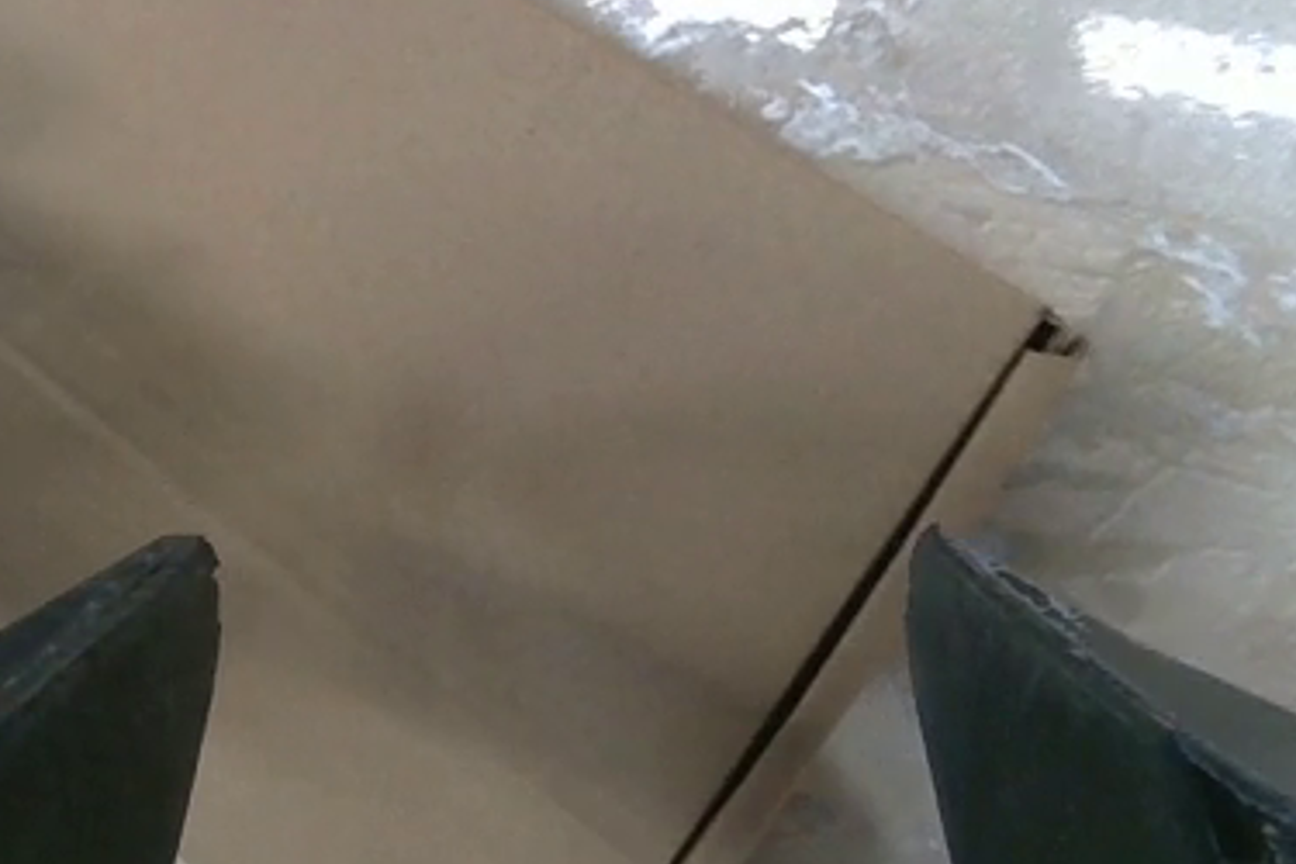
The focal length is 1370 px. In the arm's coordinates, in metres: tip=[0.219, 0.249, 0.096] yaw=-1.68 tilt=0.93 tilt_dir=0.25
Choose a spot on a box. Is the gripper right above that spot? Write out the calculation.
Box: pixel (561, 412)
Going straight down, the gripper lands at: (660, 533)
Offset right in the picture ≈ -0.014 m
Offset up in the picture ≈ 0.015 m
Picture right, in the arm's axes = (cos(yaw), sin(yaw)) = (cos(-1.68), sin(-1.68)) = (-0.109, -0.994)
Picture up, in the arm's axes = (-sin(yaw), cos(yaw)) = (0.994, -0.109)
Move = offset right · picture right + offset up · picture up = -0.014 · (-0.109, -0.994) + 0.015 · (0.994, -0.109) = (0.016, 0.012) m
New position = tip + move = (0.219, 0.249) + (0.016, 0.012) = (0.235, 0.261) m
Length of the move = √(0.016² + 0.012²) = 0.02000 m
Lined up (within 0.02 m)? 0.02000 ≥ 0.02, so no
